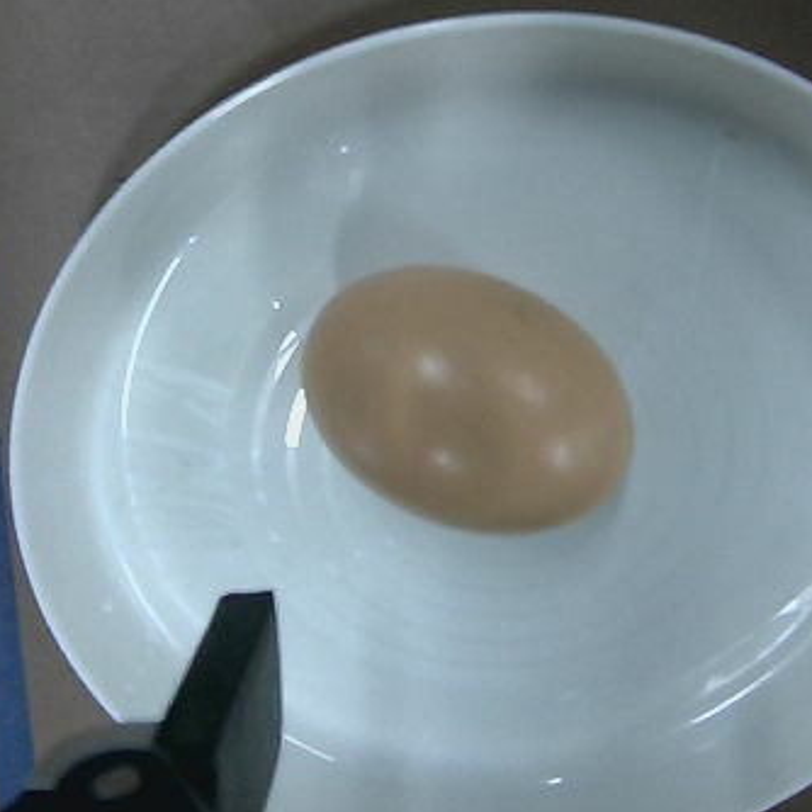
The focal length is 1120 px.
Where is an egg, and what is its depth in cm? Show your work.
Location: (460, 395)
Opposite edges: (314, 323), (622, 477)
Size in the image = sqrt((622 - 314)^2 + (477 - 323)^2) = 344 px
Actual size: about 6.8 cm
Depth = focal length * actual size / size in the image = 1120 * 6.8 / 344 = 22.1 cm
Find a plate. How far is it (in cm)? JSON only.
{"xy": [606, 684], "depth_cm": 24.3}
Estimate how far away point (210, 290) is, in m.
0.205
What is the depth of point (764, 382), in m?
0.214
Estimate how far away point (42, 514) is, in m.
0.215
